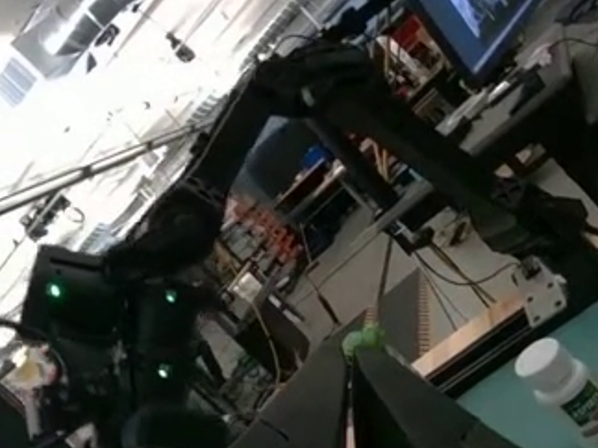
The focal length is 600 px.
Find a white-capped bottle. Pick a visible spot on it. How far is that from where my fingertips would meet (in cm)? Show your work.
Where the fingertips would meet: pixel (349, 369), depth ≈ 11.0 cm
White-capped bottle: pixel (554, 373), depth ≈ 48.5 cm
Ahead = object depth - fingertip depth = 48.5 - 11.0 = 37.5 cm
Right of the fingertips ≈ 20.1 cm
Down from the fingertips ≈ 6.9 cm
Straight-line distance = sqrt(ahead^2 + right^2 + down^2) = sqrt(37.5^2 + 20.1^2 + 6.9^2) = 43.1 cm
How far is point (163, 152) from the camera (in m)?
4.61
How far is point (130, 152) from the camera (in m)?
4.52
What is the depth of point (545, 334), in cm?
69.8
